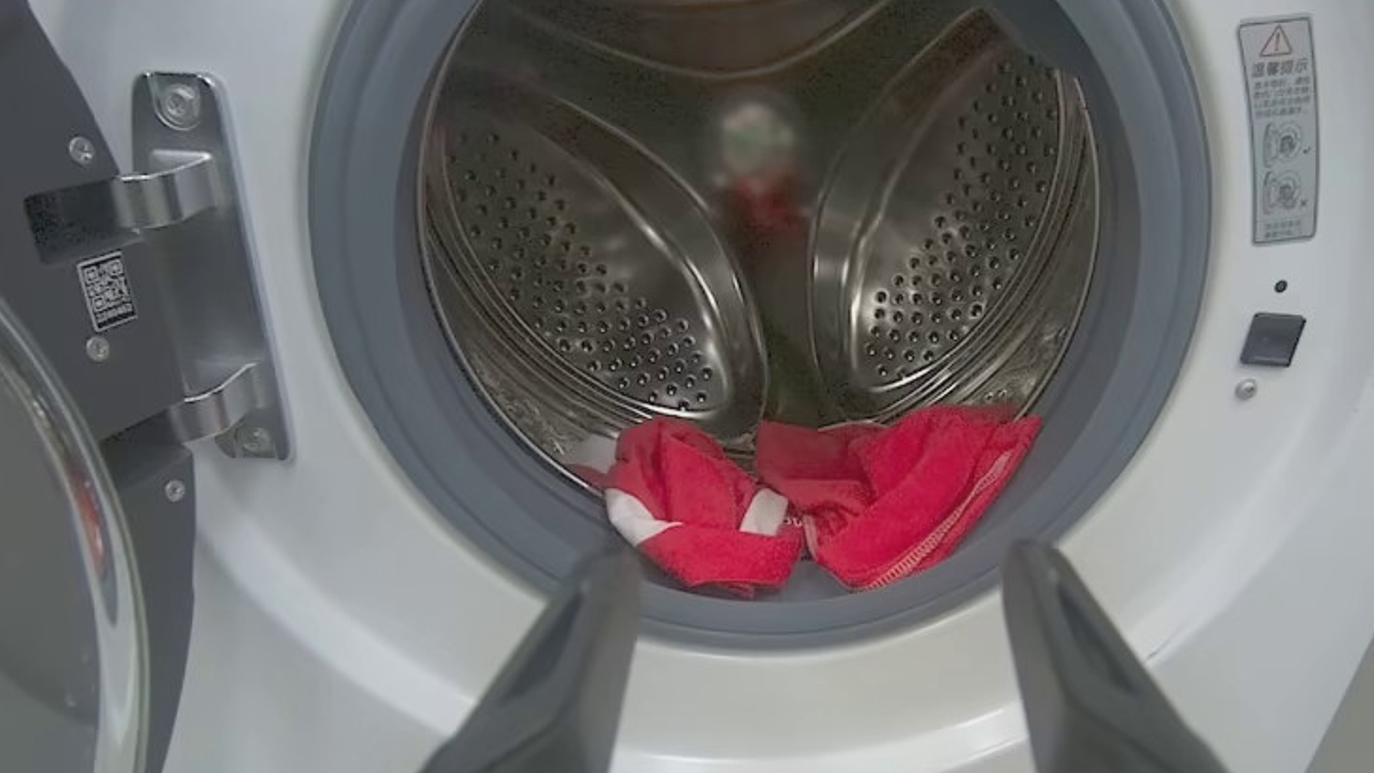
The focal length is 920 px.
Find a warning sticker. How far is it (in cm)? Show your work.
Pixel: (1275, 40)
Edge pixels: (1275, 20), (1290, 240)
Size in pixels = √((1290 − 1275)² + (240 − 20)²) = 221 px
Actual size ≈ 8.1 cm
Depth = focal length × actual size ÷ size in pixels = 920 × 8.1 ÷ 221 = 33.7 cm
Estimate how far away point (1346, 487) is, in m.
0.393
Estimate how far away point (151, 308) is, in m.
0.288
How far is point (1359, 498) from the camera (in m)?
0.397
